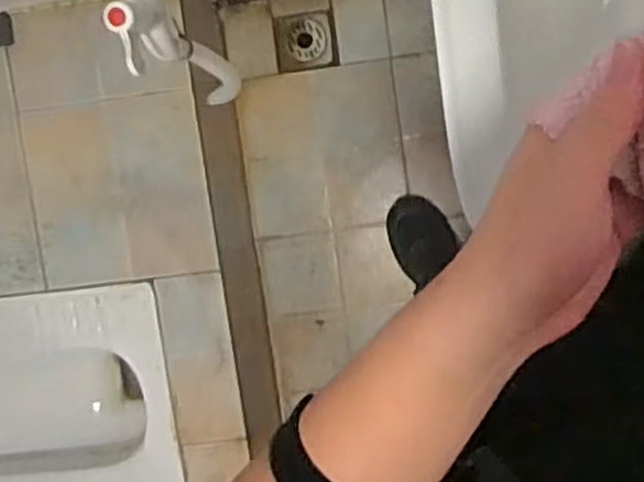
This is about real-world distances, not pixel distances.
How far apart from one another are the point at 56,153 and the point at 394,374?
1.105m

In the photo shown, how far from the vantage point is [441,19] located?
23.53 inches

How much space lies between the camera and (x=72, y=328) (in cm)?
138.1

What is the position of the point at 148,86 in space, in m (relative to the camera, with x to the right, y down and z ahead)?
(-0.274, -0.247, 1.249)

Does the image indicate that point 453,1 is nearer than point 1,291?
Yes

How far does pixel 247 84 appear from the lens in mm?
1427

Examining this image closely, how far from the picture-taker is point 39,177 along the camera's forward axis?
4.353 ft

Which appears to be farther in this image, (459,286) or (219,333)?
(219,333)

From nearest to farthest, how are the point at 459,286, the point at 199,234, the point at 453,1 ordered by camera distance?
the point at 459,286, the point at 453,1, the point at 199,234

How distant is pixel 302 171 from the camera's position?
4.743 ft

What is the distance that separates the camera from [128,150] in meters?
1.271

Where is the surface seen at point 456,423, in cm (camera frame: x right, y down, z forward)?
(5.9, 7.9, 34.7)

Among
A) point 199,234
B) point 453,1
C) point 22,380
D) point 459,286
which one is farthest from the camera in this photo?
point 22,380

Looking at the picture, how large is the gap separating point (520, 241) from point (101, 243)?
3.705 feet

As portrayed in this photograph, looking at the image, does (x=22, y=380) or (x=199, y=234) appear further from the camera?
(x=22, y=380)

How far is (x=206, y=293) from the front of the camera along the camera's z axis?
131.4 centimetres

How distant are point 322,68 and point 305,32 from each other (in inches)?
2.85

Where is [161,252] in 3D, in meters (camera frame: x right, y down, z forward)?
(-0.259, 0.015, 1.314)

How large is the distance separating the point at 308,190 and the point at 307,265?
0.454ft

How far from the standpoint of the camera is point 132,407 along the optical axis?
1573mm

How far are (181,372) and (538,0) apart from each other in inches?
36.03

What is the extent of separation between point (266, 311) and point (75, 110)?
496 mm

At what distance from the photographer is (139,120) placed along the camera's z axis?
4.113ft
